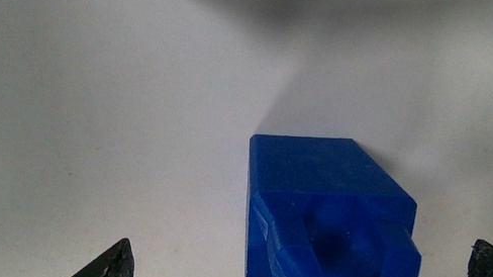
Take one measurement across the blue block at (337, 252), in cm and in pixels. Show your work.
Physical size: about 4.5 cm
Edge pixels: (246, 250), (419, 255)
Size in the image = sqrt((419 - 246)^2 + (255 - 250)^2) = 173 px
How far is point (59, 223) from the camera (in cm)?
17.2
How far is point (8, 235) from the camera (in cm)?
17.2
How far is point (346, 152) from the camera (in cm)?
14.9
